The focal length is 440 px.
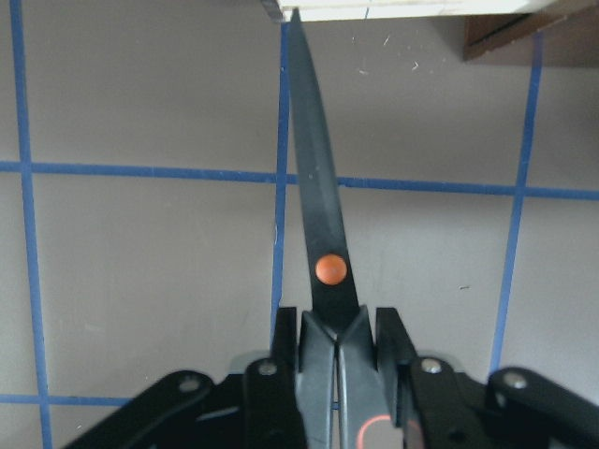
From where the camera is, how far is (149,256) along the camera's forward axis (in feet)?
1.360

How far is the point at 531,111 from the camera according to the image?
1.355ft

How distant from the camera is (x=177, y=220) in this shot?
41.0cm

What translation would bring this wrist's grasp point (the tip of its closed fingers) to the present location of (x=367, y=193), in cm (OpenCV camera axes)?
(4.6, -6.7, 25.8)

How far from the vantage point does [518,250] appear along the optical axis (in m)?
0.439

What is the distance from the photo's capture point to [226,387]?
0.110 metres

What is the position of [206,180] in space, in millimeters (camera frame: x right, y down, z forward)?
(-93, -40, 405)

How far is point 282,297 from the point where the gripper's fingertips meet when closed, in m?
0.277

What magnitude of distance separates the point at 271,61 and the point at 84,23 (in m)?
0.162

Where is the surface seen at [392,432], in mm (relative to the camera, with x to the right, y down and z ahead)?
(91, 224, 467)

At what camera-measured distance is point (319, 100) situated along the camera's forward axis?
15.4 centimetres

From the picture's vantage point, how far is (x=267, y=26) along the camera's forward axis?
0.383 m

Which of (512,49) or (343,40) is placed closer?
(512,49)

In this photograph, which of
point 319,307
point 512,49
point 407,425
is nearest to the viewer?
point 407,425

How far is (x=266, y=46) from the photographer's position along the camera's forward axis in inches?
15.20

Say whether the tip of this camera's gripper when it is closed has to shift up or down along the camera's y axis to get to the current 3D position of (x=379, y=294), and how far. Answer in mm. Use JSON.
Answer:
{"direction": "down", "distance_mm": 32}

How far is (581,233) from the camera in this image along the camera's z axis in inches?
17.32

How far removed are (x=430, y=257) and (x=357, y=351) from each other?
307 mm

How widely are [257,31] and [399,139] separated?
0.160m

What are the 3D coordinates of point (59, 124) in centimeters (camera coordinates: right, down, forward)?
(-22.0, -8.7, 38.7)

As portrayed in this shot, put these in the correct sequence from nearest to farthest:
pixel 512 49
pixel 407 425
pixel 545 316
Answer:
pixel 407 425
pixel 512 49
pixel 545 316

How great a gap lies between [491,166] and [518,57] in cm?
10.0

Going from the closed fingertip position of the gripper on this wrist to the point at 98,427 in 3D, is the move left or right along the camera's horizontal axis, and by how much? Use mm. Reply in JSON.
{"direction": "left", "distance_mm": 55}

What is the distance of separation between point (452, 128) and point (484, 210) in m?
0.086

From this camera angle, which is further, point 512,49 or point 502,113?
point 502,113

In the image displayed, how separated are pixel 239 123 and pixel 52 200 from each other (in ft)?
0.604

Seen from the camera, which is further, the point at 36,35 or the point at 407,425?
the point at 36,35
